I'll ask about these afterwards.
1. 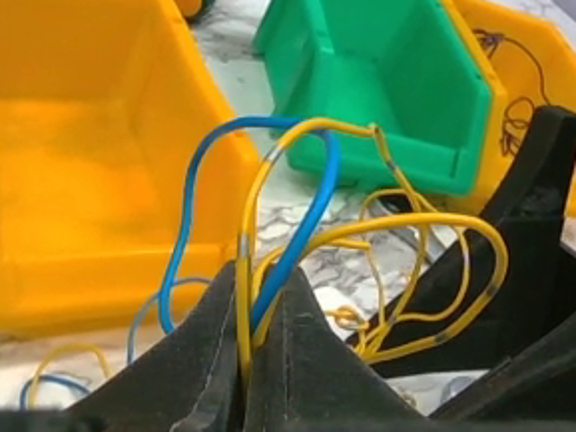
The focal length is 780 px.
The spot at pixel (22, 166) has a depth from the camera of 40 cm.
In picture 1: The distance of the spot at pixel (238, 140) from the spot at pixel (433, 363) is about 13 cm.
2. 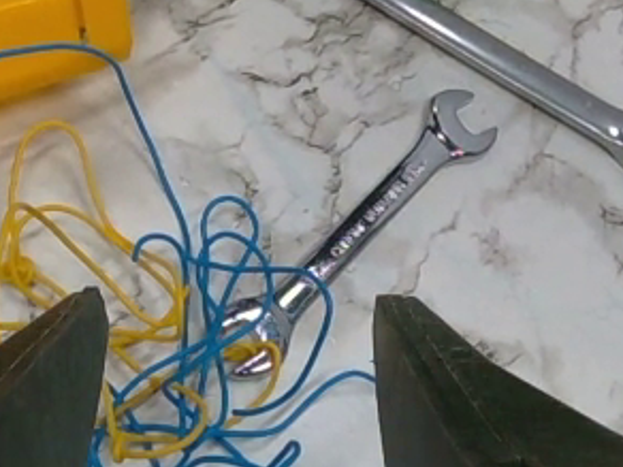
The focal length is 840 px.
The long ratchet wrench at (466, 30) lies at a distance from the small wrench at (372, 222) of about 10 cm.
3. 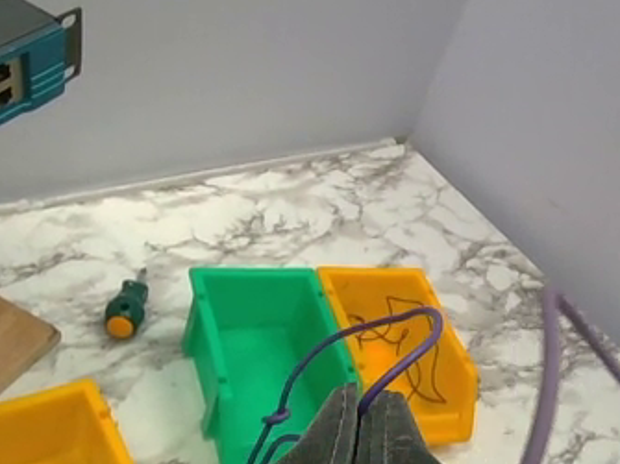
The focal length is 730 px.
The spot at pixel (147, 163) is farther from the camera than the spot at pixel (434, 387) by 17 cm.
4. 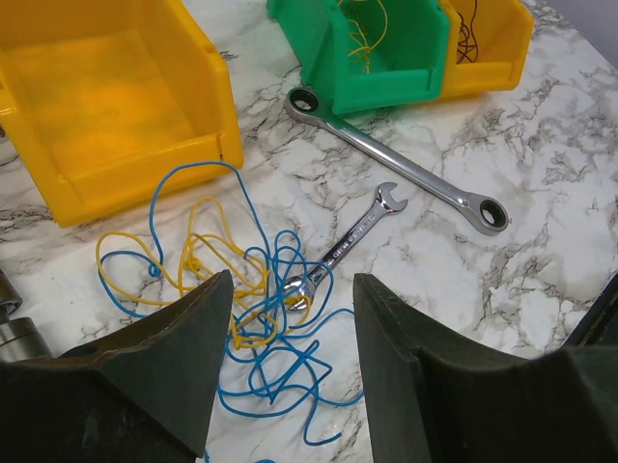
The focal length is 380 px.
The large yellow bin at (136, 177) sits 23 cm from the camera.
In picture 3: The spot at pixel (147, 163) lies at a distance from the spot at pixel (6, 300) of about 24 cm.
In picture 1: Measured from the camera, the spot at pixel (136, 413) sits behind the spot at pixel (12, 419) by 4 cm.
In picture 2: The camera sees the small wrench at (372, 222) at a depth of 29 cm.
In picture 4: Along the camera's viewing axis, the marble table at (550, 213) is 39 cm out.
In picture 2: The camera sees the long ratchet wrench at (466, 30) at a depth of 34 cm.
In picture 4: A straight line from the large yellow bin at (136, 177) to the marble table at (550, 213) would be 39 cm long.
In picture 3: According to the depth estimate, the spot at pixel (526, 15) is 92 cm from the camera.
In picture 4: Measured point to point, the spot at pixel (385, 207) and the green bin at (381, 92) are 10 cm apart.
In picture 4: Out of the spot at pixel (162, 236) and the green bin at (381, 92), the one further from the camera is the green bin at (381, 92).
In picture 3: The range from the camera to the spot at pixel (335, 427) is 11 cm.
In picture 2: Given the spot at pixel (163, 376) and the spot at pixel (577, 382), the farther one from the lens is the spot at pixel (577, 382).
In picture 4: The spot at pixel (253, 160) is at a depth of 30 cm.
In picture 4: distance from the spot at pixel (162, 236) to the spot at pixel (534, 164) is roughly 39 cm
